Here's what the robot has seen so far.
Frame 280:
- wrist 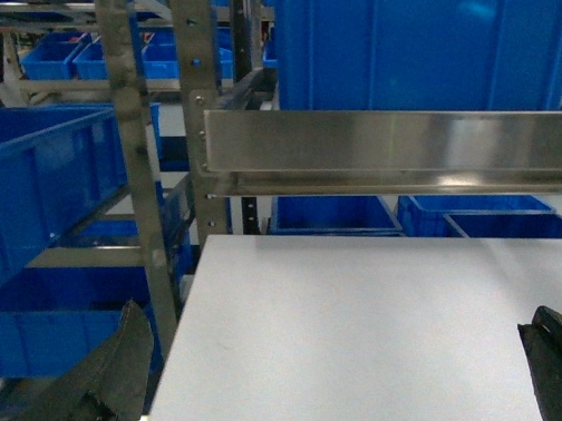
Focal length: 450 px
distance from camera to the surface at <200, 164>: 66.9 cm.
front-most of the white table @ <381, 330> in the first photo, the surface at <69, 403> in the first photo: The surface at <69, 403> in the first photo.
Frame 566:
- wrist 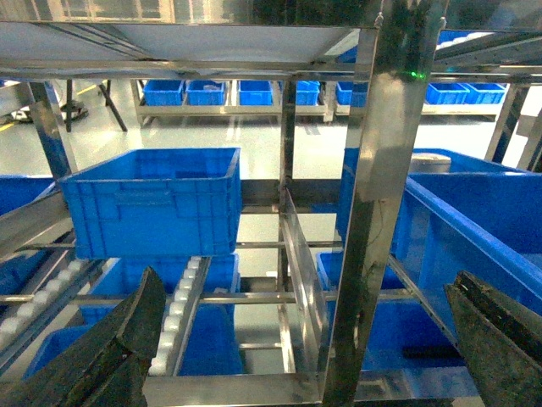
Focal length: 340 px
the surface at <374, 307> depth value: 31.0 cm.
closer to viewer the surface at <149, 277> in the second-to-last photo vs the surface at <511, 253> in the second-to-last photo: The surface at <511, 253> in the second-to-last photo.
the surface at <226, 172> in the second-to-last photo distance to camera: 58.4 cm.
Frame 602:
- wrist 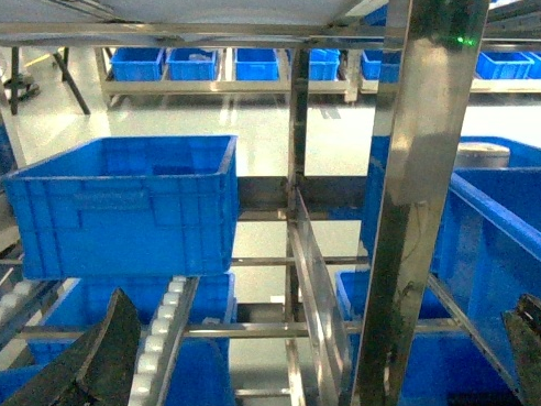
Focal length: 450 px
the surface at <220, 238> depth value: 67.7 cm.
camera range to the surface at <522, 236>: 40.9 cm.
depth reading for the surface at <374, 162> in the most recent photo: 27.0 cm.
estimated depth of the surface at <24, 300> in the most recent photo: 65.5 cm.
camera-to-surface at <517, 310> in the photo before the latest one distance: 8.2 cm.
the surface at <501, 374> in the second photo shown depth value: 7.7 cm.
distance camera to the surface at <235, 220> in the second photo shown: 78.1 cm.
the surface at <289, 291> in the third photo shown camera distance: 121.6 cm.
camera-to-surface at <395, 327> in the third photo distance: 29.7 cm.
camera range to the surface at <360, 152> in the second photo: 23.3 cm.
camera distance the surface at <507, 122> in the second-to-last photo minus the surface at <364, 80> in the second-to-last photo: 77.8 cm.
